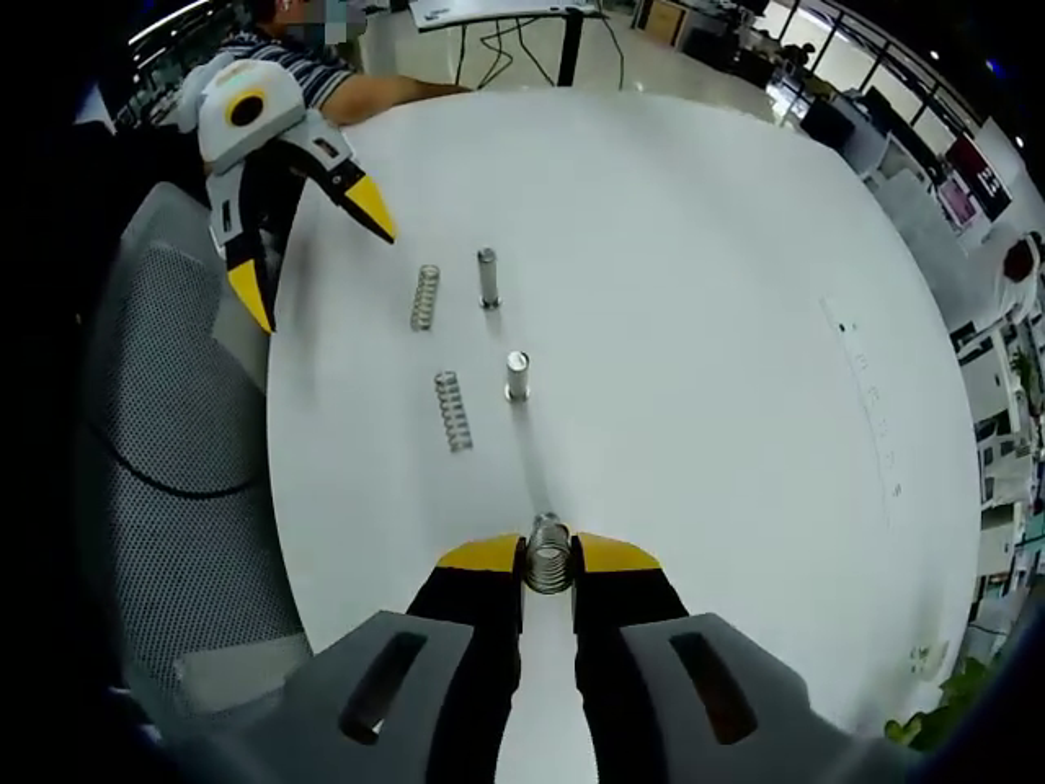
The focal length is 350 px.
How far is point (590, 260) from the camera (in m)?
0.276
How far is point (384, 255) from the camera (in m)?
0.269
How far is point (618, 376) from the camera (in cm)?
24.3
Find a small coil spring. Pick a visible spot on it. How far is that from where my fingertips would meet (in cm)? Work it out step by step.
Where the fingertips would meet: pixel (544, 546), depth ≈ 12.5 cm
Small coil spring: pixel (448, 391), depth ≈ 23.2 cm
Ahead = object depth - fingertip depth = 23.2 - 12.5 = 10.7 cm
Right of the fingertips ≈ -6.3 cm
Down from the fingertips ≈ -6.0 cm
Straight-line distance = sqrt(ahead^2 + right^2 + down^2) = sqrt(10.7^2 + (-6.3)^2 + (-6.0)^2) = 13.8 cm
